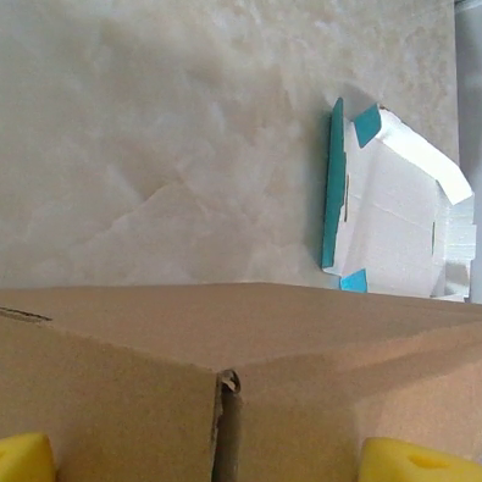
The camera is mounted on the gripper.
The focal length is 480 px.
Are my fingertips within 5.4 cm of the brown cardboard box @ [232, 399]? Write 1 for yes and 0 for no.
1
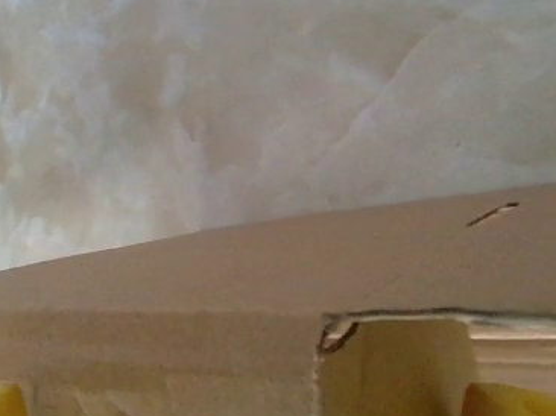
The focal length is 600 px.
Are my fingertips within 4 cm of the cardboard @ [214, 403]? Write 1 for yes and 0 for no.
1
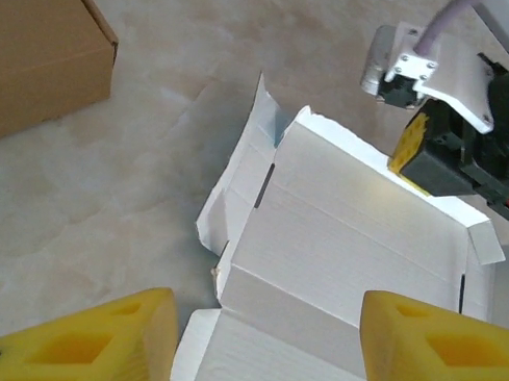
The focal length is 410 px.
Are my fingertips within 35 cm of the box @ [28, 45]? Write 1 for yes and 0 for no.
1
